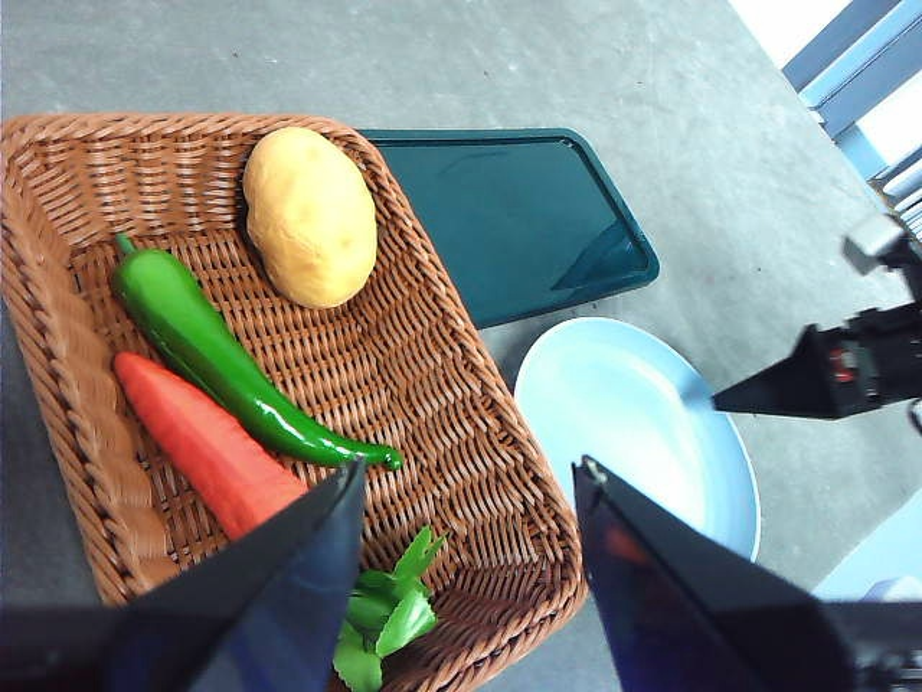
The yellow-orange potato at <310, 215> would end up on which side, left or right, if the picture were turned through 180°?
Right
In an unaltered print of this photo, which half, left or right, should you tell a friend to check for the yellow-orange potato at <310, 215>?
Left
